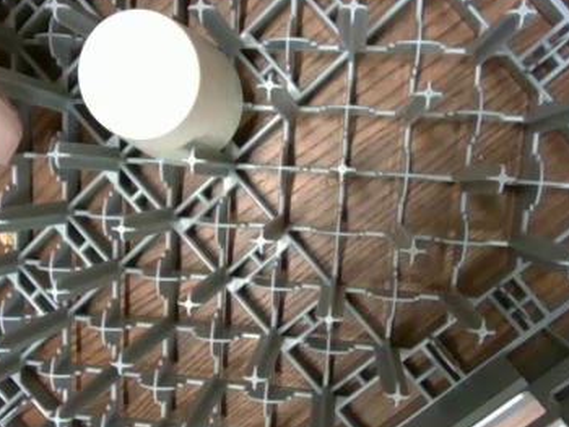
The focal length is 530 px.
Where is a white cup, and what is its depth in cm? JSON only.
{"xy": [158, 80], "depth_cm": 23.8}
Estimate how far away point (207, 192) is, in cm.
35.0
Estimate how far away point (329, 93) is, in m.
0.33
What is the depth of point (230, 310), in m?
0.36
